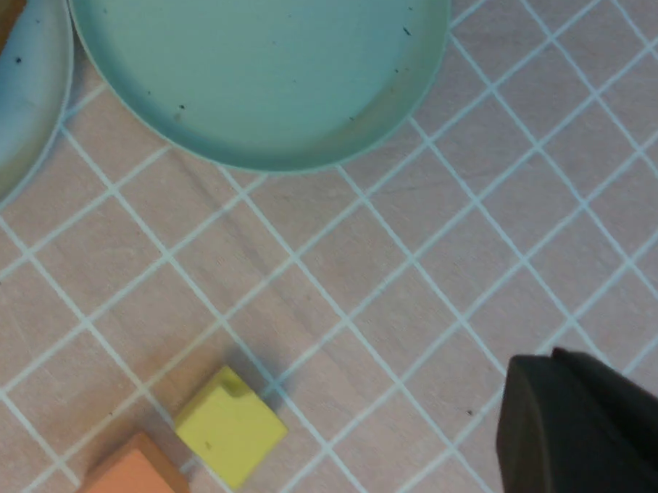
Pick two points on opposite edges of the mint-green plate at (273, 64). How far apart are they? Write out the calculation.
Real size ≈ 16.8 cm
Edges: (99, 71), (435, 71)
Apparent size = 435 − 99 = 336 px
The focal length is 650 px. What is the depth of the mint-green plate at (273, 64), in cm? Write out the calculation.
Depth = focal length × real size ÷ apparent size = 650 × 16.8 ÷ 336 = 32.5 cm
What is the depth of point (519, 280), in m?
0.350
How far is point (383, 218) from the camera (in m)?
0.341
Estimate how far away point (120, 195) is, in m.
0.320
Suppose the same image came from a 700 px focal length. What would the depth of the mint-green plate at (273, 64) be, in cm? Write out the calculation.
Depth = focal length × real size ÷ apparent size = 700 × 16.8 ÷ 336 = 35.0 cm
